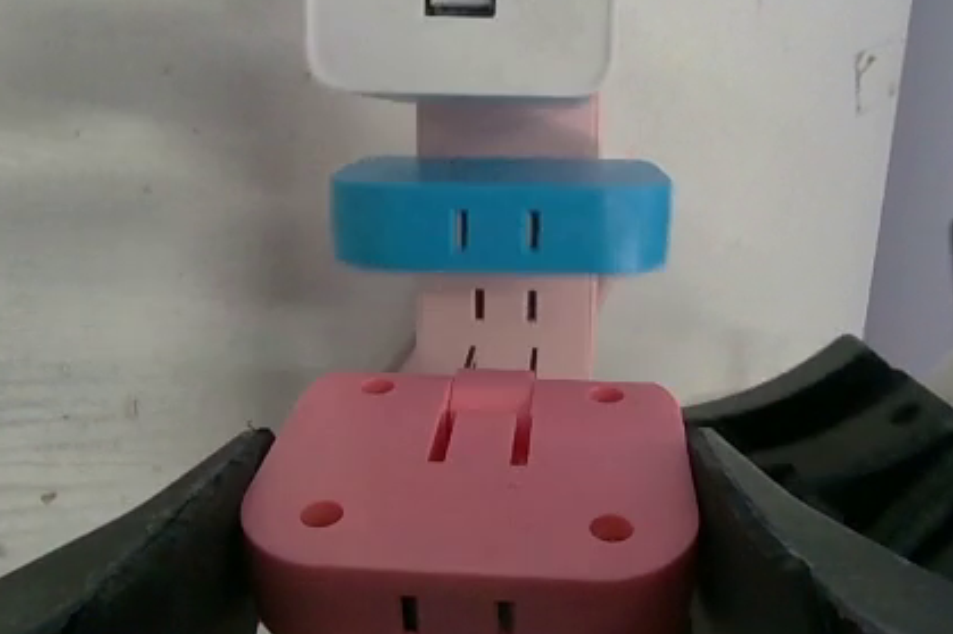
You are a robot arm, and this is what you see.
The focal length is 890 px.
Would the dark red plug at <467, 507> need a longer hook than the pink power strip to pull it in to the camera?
no
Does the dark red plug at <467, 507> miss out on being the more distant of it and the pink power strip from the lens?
yes
